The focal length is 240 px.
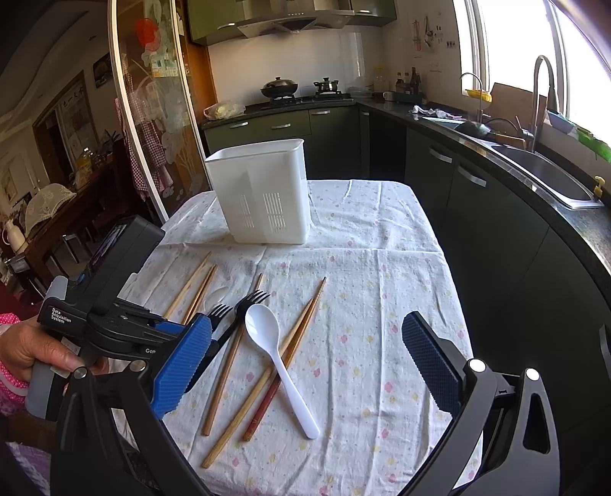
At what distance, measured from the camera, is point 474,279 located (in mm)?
587

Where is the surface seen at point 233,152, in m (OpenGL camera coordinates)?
(-0.115, 0.164, -0.352)

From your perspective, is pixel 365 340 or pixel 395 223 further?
pixel 395 223

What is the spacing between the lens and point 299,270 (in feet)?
1.11

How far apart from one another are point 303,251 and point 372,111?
4.375 ft

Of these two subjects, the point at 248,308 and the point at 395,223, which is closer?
the point at 248,308

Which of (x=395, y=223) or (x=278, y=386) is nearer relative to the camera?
(x=278, y=386)

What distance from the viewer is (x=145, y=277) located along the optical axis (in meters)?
0.37

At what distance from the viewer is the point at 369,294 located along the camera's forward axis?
0.955ft

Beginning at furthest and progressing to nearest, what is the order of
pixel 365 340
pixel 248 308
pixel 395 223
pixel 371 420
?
pixel 395 223
pixel 248 308
pixel 365 340
pixel 371 420

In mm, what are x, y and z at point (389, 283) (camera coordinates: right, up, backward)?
(116, -42, -300)

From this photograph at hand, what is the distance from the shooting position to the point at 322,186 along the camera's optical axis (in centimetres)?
54.6

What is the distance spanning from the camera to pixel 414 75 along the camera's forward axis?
1.31 m

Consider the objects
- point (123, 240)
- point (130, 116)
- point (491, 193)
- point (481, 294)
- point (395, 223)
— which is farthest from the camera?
point (130, 116)

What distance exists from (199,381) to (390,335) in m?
0.23

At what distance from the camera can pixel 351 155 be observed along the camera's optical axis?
1.88 meters

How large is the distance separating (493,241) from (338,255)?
0.48 meters

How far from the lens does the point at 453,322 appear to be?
0.770ft

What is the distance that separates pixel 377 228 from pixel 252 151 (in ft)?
0.81

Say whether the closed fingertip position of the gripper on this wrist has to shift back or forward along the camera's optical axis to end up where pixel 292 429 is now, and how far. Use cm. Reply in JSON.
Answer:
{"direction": "forward", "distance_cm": 4.8}

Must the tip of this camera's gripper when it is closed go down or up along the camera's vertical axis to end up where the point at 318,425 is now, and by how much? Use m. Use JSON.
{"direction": "down", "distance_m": 0.127}

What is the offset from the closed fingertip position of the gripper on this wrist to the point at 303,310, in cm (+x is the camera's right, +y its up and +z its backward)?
(-0.1, -3.6, -15.8)

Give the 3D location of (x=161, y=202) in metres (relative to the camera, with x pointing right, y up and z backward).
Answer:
(-0.801, 0.281, -1.136)

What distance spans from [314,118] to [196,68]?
1.21m

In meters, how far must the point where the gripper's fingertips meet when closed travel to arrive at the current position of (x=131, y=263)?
0.13

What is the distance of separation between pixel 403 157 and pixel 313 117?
95.8cm

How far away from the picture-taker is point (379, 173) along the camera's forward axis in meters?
1.49
